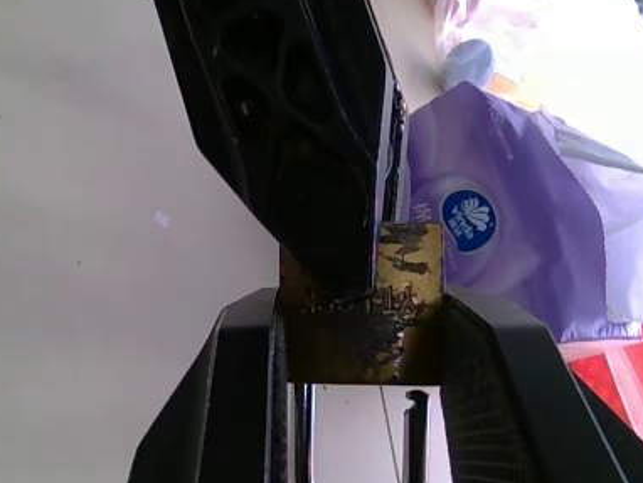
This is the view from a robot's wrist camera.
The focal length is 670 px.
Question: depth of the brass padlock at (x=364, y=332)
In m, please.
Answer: 0.093m

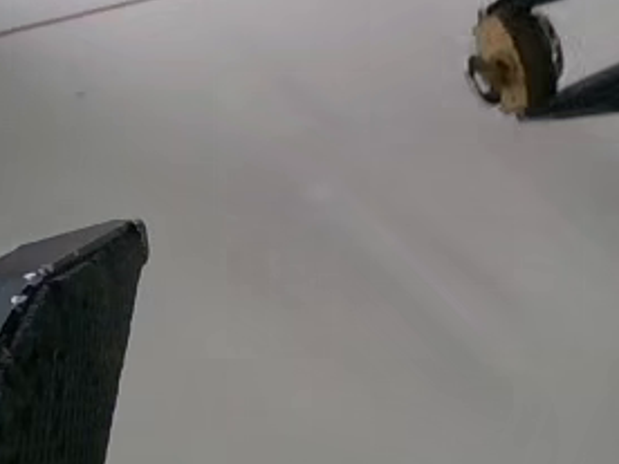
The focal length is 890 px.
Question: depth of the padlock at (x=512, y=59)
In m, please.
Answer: 0.216m

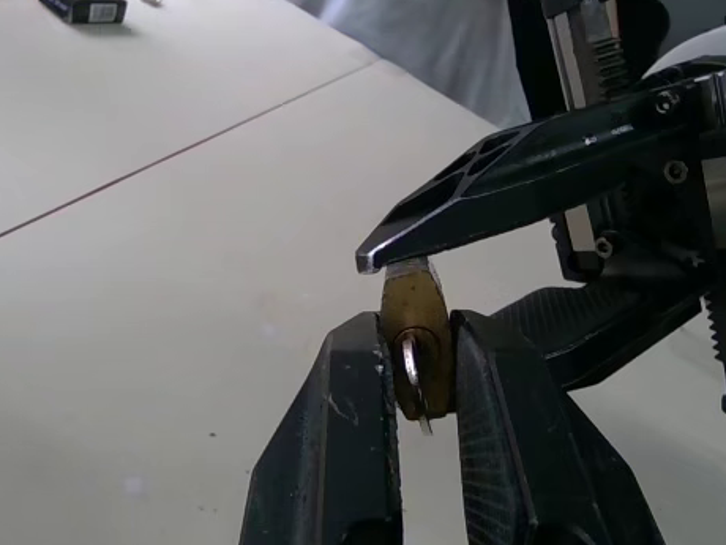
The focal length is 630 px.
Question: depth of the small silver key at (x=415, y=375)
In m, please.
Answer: 0.093m

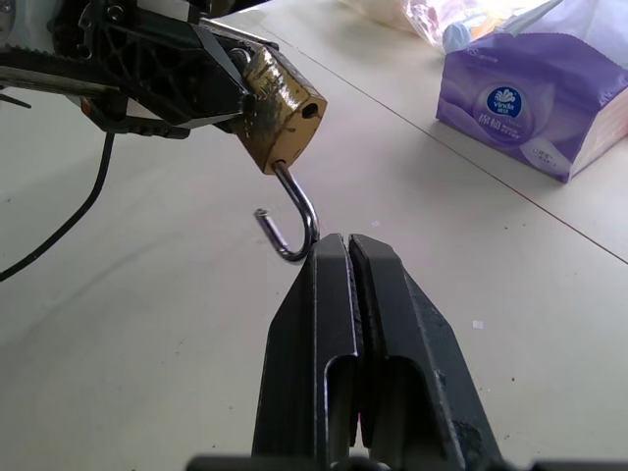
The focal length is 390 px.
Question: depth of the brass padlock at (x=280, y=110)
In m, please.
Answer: 0.129m

